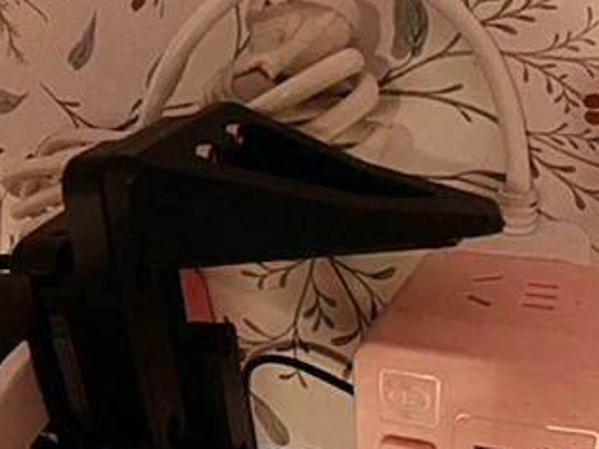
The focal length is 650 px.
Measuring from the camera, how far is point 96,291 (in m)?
0.12

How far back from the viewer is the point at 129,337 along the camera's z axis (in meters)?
0.13

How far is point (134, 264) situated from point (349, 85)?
0.345 feet

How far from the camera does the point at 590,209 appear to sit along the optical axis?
7.52 inches

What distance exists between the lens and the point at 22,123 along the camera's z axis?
28.6cm

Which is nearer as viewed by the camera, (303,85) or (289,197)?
(289,197)

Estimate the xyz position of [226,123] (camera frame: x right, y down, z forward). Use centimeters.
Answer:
(-1.7, -2.4, 15.3)

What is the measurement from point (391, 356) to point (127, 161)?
0.07m

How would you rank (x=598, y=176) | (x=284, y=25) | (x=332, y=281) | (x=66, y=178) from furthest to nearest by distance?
(x=332, y=281), (x=284, y=25), (x=598, y=176), (x=66, y=178)

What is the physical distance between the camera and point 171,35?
0.778ft

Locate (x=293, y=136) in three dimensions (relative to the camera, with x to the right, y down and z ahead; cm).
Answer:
(-0.2, -2.1, 15.8)

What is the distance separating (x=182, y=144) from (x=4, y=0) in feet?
0.66

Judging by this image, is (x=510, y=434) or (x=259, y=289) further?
(x=259, y=289)

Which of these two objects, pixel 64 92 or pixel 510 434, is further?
pixel 64 92

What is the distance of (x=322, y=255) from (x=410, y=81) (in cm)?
9.8

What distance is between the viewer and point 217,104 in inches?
6.14

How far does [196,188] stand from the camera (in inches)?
4.71

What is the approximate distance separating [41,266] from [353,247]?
6.3 cm

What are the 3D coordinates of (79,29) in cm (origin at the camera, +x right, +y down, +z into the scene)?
(-9.2, -8.1, 25.5)

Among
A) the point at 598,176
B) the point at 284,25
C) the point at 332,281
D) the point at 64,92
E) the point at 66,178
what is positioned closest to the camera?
the point at 66,178

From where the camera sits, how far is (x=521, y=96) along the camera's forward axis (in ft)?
0.62

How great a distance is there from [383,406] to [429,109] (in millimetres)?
105

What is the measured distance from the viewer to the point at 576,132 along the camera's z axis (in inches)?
7.32
